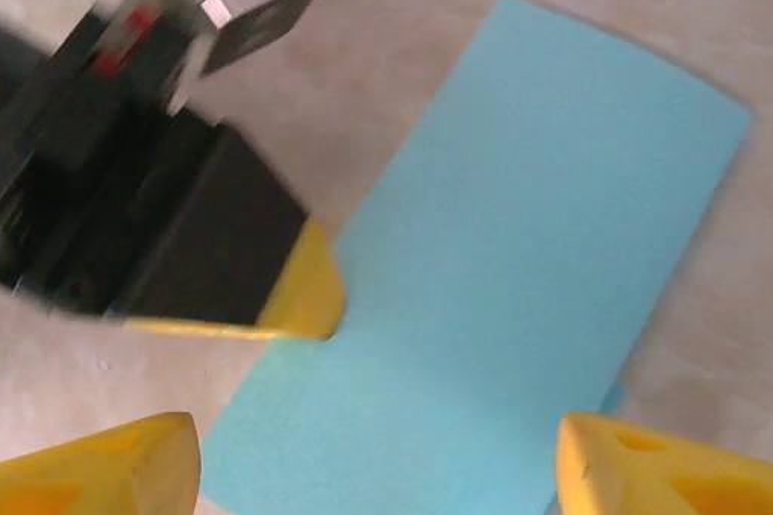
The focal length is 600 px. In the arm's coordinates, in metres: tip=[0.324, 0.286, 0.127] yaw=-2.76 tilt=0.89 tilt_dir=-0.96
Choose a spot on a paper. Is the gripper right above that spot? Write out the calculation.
Paper: at (513, 290)
Spot straight below the gripper: (471, 459)
Offset right in the picture ~ 0.019 m
Offset up in the picture ~ 0.055 m
Picture right, in the arm's axes = (cos(yaw), sin(yaw)) = (cos(-2.76), sin(-2.76)) = (-0.928, -0.372)
Picture up, in the arm's axes = (-sin(yaw), cos(yaw)) = (0.372, -0.928)
Move = offset right * picture right + offset up * picture up = 0.019 * (-0.928, -0.372) + 0.055 * (0.372, -0.928) = (0.003, -0.058) m
Target = tip + move = (0.324, 0.286) + (0.003, -0.058) = (0.327, 0.228) m
Distance to move = sqrt(0.003**2 + (-0.058)**2) = 0.058 m
Lined up (within 0.02 m)? 0.058 >= 0.02, so no
